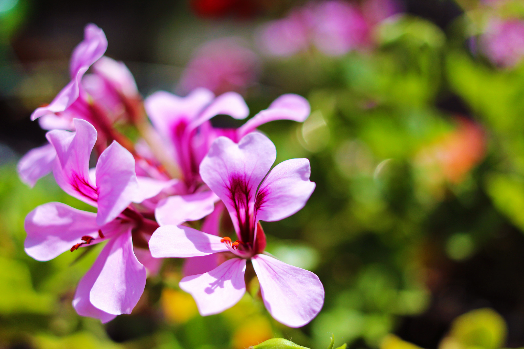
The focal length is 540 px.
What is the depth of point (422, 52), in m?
0.177
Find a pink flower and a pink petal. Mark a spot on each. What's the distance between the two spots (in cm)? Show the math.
Pink flower: at (98, 227), depth ≈ 12.0 cm
Pink petal: at (238, 171), depth ≈ 11.1 cm
Gap across the image ≈ 3.4 cm
Depth gap = 12.0 - 11.1 = 0.9 cm
Distance = sqrt(gap across the image^2 + depth gap^2) = sqrt(3.4^2 + 0.9^2) = 3.5 cm
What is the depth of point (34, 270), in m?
0.176
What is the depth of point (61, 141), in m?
0.110
